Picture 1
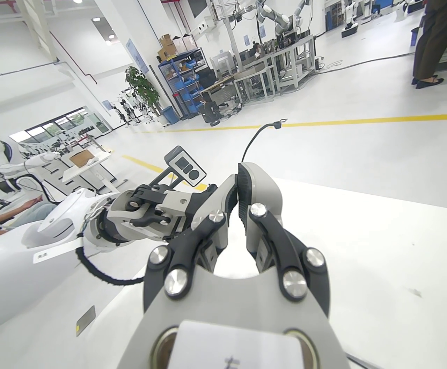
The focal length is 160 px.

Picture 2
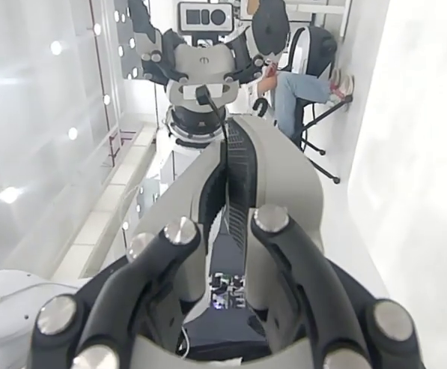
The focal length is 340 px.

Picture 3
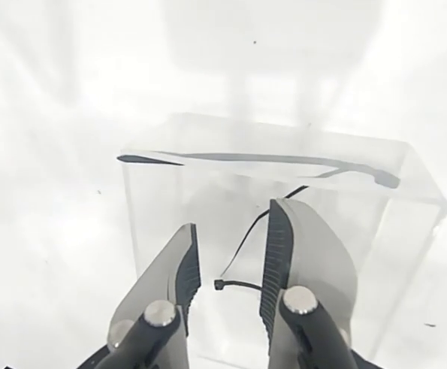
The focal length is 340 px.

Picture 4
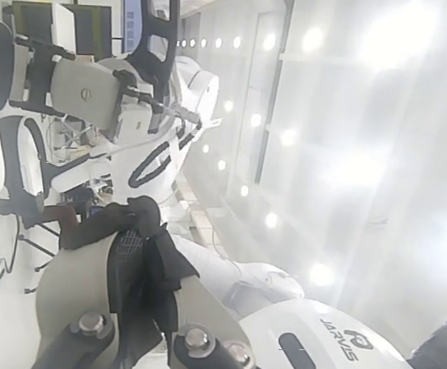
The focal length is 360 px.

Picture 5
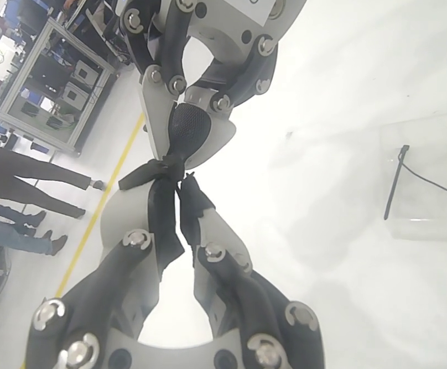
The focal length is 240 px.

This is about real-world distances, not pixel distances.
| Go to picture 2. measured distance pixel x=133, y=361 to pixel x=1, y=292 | 0.54 m |
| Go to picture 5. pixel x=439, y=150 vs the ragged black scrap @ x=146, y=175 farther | pixel x=439, y=150 |
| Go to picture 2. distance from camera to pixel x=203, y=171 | 0.11 m |
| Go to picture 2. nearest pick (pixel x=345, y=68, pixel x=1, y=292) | pixel x=1, y=292 |
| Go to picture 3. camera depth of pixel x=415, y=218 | 0.13 m |
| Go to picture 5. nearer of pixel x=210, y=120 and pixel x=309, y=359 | pixel x=309, y=359 |
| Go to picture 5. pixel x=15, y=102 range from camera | 2.32 m |
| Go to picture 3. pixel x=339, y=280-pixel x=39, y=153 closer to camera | pixel x=339, y=280 |
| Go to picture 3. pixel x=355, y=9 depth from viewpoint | 0.11 m |
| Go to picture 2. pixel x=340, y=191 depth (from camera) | 2.63 m |
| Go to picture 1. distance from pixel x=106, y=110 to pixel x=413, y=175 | 7.68 m |
